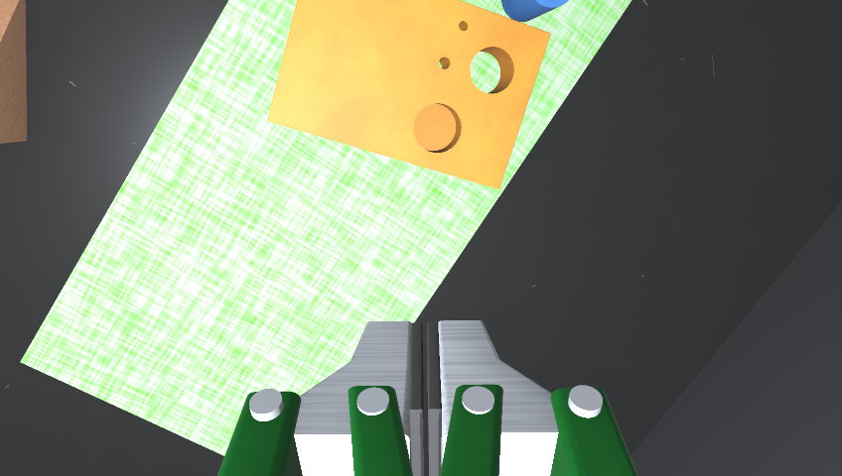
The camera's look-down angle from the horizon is 75 degrees.
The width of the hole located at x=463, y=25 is 7 millimetres.
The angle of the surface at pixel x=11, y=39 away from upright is 0 degrees.
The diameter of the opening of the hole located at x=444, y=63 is 8 millimetres.
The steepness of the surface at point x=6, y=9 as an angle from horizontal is 37 degrees.
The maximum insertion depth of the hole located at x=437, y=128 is 21 millimetres.
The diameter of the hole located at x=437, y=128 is 36 millimetres.
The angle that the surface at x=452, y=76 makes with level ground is 0 degrees.
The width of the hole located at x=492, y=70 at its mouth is 33 millimetres.
